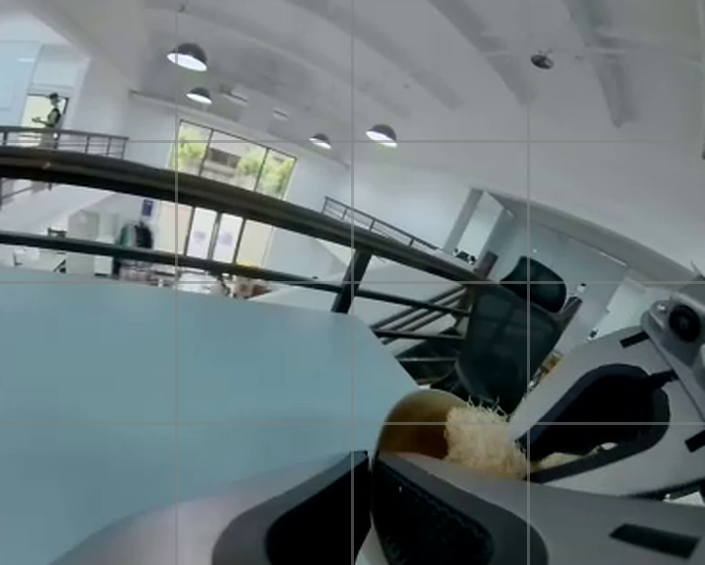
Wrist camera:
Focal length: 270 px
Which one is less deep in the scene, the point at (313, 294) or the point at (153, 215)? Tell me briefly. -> I'd say the point at (313, 294).
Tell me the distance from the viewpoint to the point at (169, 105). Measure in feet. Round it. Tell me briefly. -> Depth: 18 feet.
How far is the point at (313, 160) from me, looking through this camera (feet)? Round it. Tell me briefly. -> Approximately 23 feet.
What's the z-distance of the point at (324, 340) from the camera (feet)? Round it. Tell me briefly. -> Close to 2 feet.
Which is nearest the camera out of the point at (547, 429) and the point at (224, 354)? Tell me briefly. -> The point at (547, 429) is in front.
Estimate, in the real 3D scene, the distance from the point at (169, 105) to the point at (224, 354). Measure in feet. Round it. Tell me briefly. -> Just about 26 feet.
